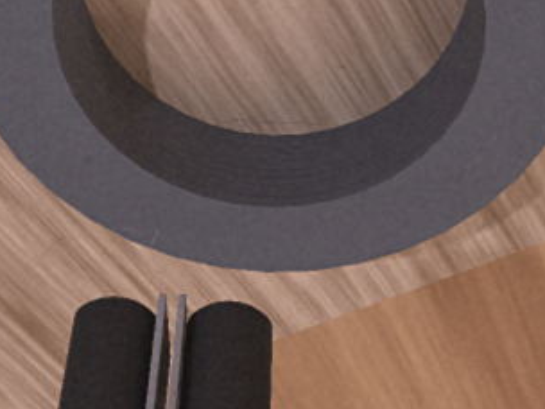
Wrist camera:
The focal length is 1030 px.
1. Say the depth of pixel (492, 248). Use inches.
It's roughly 9.6 inches from the lens.
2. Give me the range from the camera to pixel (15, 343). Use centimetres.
It's about 27.3 centimetres away.
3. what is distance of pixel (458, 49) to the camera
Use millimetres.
It's roughly 200 millimetres from the lens.
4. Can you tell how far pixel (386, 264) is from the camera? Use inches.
Depth: 9.8 inches.
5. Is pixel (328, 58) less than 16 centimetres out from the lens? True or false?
false
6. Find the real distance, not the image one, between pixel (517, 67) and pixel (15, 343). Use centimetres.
Looks like 15.6 centimetres.
